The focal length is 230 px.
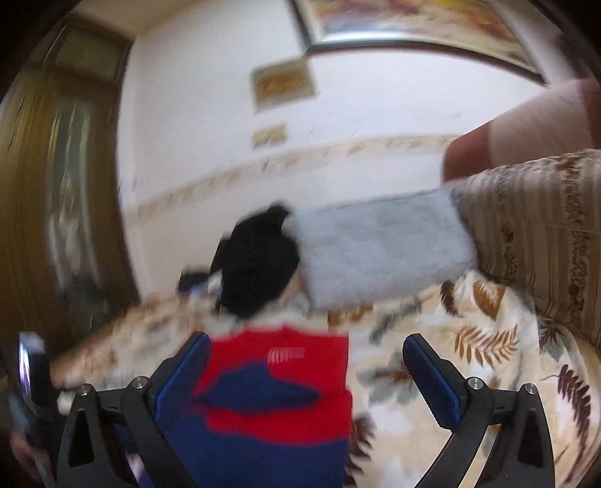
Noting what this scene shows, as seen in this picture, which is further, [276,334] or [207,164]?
[207,164]

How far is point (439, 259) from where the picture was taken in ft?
1.924

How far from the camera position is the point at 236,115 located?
992mm

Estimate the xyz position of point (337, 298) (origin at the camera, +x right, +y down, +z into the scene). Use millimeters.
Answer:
(86, 88, 595)

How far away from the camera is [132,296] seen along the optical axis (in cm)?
115.8

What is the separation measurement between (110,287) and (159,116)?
3.640 ft

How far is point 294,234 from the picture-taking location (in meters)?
0.742

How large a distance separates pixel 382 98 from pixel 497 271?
37.12 inches

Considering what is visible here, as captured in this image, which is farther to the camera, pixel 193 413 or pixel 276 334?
pixel 276 334

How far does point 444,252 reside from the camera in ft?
1.954

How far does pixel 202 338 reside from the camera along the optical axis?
0.098m

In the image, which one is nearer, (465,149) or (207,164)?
(465,149)

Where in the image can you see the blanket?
(450, 356)

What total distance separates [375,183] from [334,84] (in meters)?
0.565

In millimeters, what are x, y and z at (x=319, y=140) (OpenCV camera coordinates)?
(68, -582, 976)

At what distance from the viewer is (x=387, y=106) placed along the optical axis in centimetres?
88.6

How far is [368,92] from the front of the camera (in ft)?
2.886

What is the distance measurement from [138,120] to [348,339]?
1.788 metres
